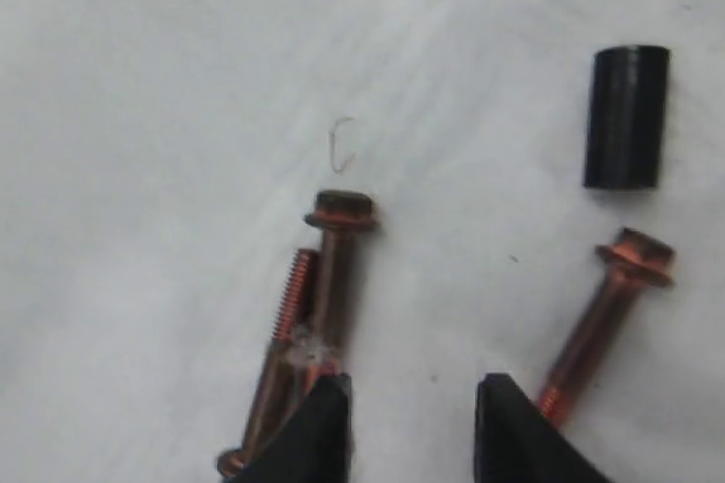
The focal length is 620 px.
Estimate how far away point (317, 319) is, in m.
0.166
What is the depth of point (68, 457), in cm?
20.3
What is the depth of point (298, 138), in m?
0.175
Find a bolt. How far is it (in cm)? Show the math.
Position in the image: (637, 258)
Edge pixels: (547, 377), (655, 239)
Apparent span = √((655 - 547)² + (377 - 239)²) = 175 px
True span ≈ 4.3 cm
Distance from the camera = focal length × true span / apparent span = 620 × 4.3 / 175 = 15.2 cm
